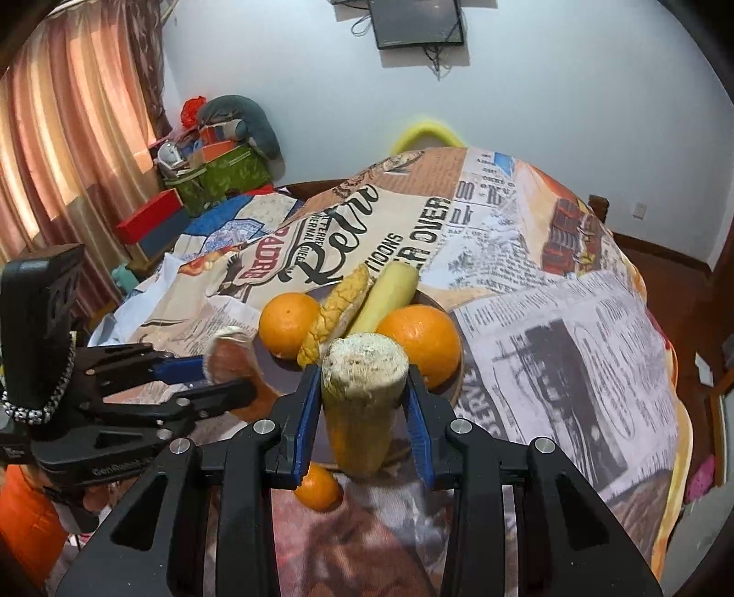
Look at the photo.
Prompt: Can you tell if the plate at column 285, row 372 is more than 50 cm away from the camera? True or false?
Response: False.

